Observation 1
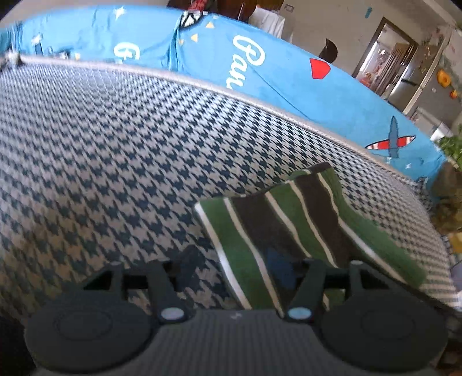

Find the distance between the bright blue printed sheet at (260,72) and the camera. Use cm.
43.2 cm
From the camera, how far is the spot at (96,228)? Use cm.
17.3 cm
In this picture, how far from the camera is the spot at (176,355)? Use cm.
4.3 cm
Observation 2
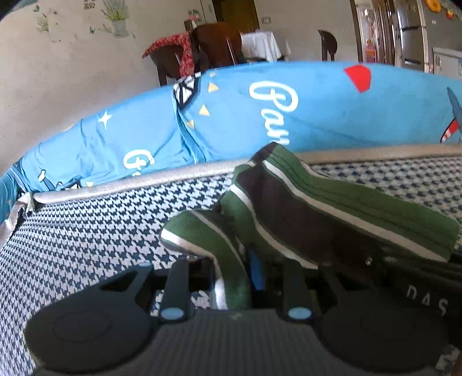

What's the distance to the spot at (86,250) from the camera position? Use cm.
30.0 cm
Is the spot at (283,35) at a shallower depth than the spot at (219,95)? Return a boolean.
False
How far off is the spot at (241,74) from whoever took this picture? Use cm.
34.1 cm
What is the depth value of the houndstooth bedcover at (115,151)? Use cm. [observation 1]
24.6 cm
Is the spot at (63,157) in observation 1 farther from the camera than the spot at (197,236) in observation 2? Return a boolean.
True
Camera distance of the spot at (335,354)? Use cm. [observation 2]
4.1 cm
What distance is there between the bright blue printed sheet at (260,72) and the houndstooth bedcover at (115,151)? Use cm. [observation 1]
36.3 cm
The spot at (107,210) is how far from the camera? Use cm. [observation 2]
37.3 cm
